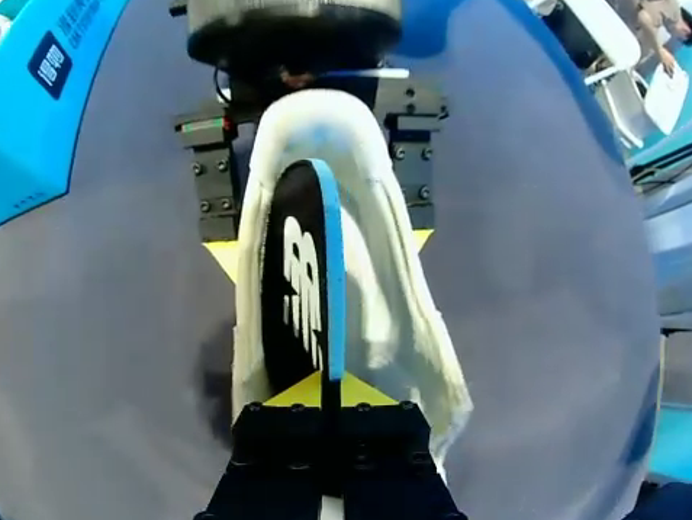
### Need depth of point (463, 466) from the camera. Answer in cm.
Approx. 18.7 cm.

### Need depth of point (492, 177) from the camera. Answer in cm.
Approx. 23.1 cm.

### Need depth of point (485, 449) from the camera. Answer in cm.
Approx. 19.1 cm.

